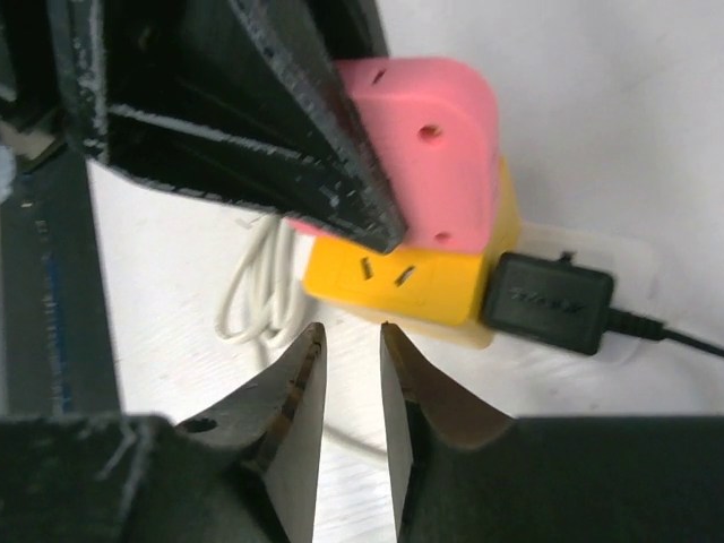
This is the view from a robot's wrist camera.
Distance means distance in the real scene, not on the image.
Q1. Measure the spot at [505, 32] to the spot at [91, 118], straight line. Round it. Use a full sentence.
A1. A straight line from the spot at [505, 32] to the spot at [91, 118] would be 21 cm long.

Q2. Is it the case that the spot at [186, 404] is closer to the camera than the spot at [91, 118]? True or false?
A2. False.

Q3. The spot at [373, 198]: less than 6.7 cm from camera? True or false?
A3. False.

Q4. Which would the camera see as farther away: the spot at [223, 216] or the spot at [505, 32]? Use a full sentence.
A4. Depth comparison of the spot at [223, 216] and the spot at [505, 32]: the farther is the spot at [223, 216].

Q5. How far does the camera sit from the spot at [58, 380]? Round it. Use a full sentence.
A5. The camera sees the spot at [58, 380] at a depth of 35 cm.

